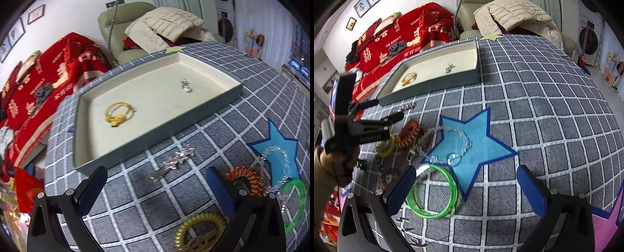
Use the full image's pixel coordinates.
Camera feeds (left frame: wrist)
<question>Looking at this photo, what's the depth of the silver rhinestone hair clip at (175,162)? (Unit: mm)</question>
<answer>About 140 millimetres.</answer>
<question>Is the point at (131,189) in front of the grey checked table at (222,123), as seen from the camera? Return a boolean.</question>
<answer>True</answer>
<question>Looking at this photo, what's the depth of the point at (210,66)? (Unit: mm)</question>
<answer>I'd say 207 millimetres.</answer>
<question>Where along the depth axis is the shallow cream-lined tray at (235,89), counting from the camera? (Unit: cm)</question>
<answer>Somewhere near 14.9 centimetres.</answer>
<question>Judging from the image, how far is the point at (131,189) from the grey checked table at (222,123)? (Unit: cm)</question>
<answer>approx 15.3 centimetres</answer>
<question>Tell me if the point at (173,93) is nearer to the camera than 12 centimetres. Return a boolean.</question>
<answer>False</answer>
